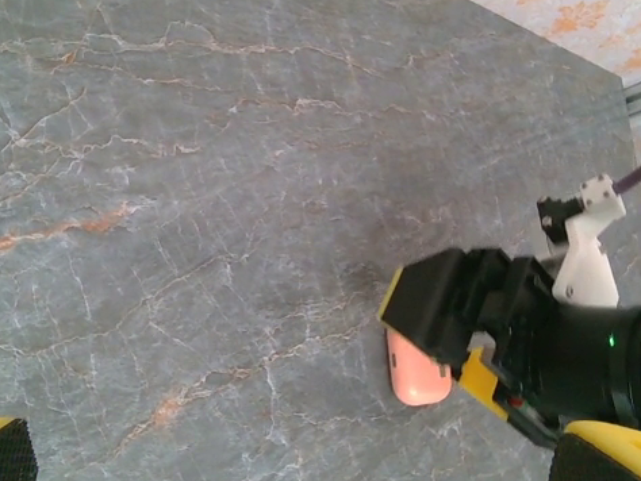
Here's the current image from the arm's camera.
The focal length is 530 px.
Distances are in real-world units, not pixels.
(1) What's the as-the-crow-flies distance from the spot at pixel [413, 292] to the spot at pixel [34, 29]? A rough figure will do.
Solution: 0.24 m
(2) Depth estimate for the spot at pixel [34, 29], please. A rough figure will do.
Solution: 0.26 m
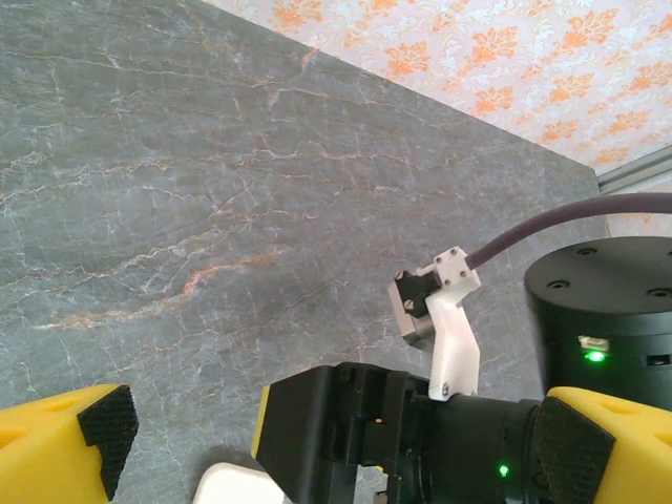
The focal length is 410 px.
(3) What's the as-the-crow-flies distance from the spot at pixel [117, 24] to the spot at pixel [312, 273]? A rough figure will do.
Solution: 0.27 m
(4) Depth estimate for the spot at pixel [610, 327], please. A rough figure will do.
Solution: 0.11 m
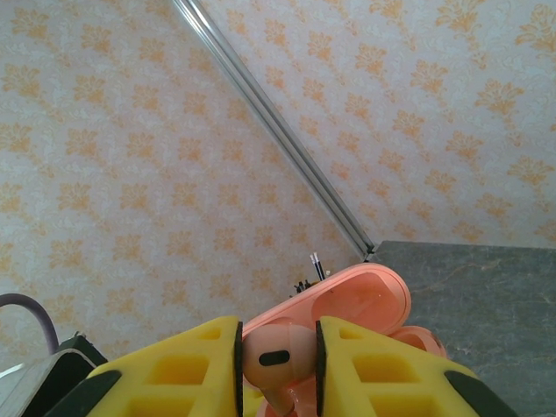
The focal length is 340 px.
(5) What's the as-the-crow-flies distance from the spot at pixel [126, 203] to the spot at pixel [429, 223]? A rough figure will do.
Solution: 0.59 m
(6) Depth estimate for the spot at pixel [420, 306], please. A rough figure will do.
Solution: 0.63 m
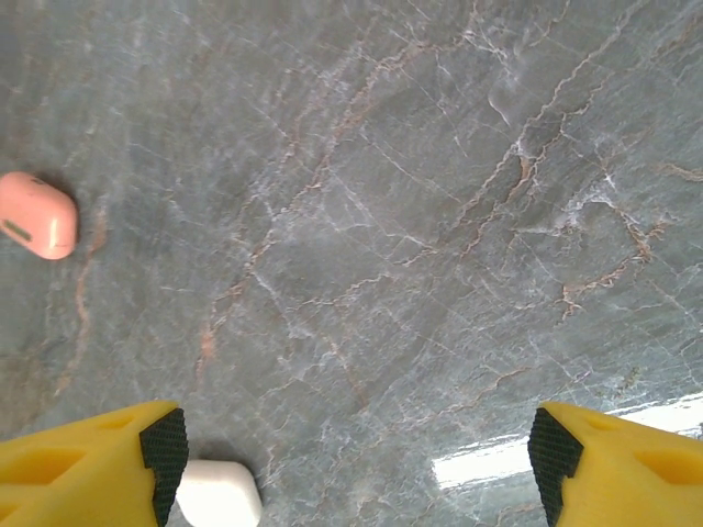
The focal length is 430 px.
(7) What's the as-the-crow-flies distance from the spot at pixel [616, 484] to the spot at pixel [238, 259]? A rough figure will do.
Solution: 0.19 m
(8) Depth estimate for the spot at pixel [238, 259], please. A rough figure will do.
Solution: 0.22 m
